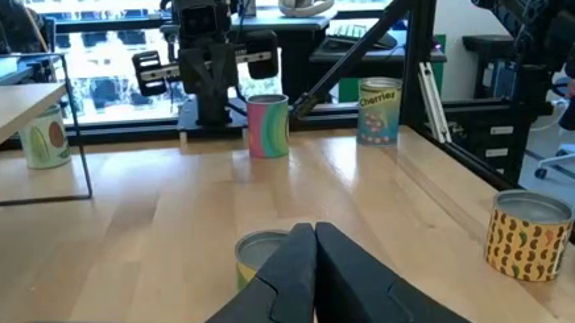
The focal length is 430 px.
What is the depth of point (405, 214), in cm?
48.5
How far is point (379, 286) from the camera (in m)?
0.071
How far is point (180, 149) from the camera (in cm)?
70.6
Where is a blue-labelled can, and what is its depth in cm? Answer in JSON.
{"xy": [379, 111], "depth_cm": 66.9}
